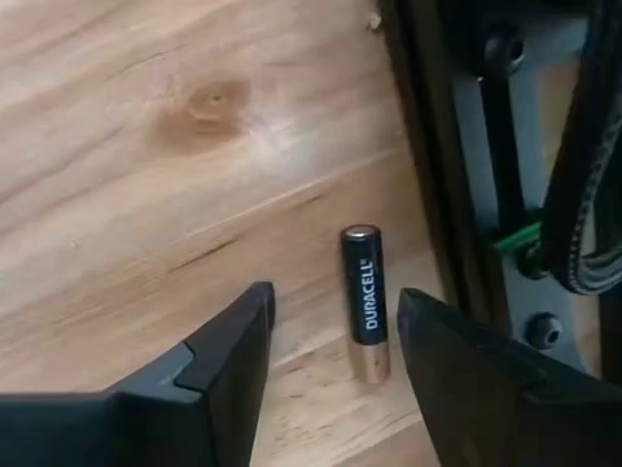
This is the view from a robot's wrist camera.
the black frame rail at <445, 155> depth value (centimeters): 9.4
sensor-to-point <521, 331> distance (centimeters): 10.4
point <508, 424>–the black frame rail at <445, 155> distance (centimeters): 5.6
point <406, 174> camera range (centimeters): 10.3
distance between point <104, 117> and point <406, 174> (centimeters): 6.7
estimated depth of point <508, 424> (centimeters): 6.1
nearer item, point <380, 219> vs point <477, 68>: point <477, 68>
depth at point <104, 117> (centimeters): 7.7
